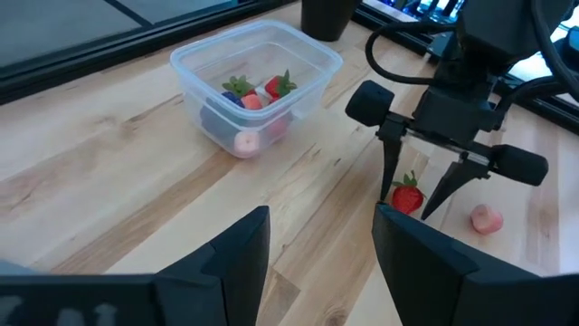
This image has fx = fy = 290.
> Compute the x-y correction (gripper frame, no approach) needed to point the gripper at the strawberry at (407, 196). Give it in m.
Right: 0.113 m, down: 0.082 m
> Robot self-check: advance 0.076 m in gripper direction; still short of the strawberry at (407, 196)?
Yes
